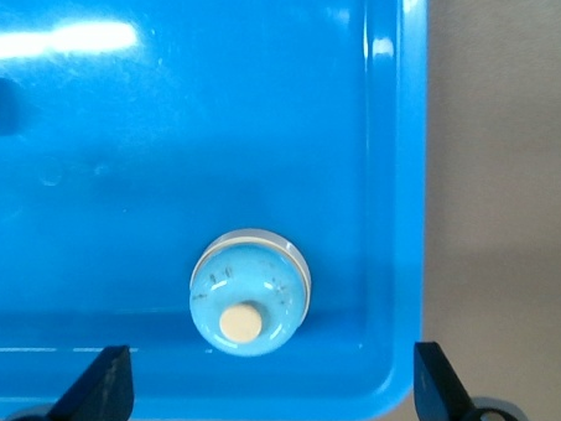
[request] Looking at this photo, what's the depth of the spot at pixel (x=297, y=176)?
[reply] 25.3cm
[request] Could you check which is nearer to the camera, the spot at pixel (x=420, y=344) or the spot at pixel (x=393, y=310)?
[reply] the spot at pixel (x=420, y=344)
[request] which is deeper the spot at pixel (x=394, y=291) or the spot at pixel (x=157, y=245)
[reply] the spot at pixel (x=157, y=245)
[request] What distance separates the spot at pixel (x=145, y=176) from the camera?
[reply] 26.1cm
[request] At what distance from the camera does the spot at pixel (x=439, y=331) appear?
[reply] 27.1cm
